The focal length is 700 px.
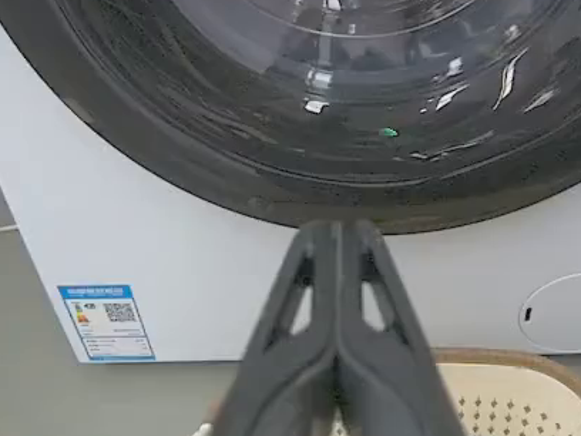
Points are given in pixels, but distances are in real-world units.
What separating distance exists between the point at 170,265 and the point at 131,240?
41mm

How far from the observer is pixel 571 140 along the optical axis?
451 millimetres

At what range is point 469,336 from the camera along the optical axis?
0.66 m

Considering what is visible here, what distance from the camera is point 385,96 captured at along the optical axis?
50.0 cm

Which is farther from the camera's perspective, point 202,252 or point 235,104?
point 202,252

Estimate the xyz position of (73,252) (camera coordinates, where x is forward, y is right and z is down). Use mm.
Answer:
(625, -190, 31)

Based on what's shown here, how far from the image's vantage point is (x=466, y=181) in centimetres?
47.9

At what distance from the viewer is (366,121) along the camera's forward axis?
490mm

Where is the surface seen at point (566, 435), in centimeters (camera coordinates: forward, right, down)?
(51.4, 20.8, 16.6)

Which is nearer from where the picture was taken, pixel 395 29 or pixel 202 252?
pixel 395 29

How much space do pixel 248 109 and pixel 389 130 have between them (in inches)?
3.97

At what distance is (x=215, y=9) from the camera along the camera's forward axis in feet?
1.63

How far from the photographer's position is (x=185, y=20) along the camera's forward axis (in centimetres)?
48.9

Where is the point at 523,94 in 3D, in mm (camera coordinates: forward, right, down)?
(449, 153, -81)

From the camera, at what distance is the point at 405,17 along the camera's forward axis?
500mm

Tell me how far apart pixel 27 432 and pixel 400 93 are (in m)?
0.50

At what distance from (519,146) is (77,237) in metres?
0.38

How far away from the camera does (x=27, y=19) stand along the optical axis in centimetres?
45.5

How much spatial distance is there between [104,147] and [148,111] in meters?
0.08

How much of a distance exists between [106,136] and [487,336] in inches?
15.45

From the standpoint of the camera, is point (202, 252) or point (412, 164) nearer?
point (412, 164)
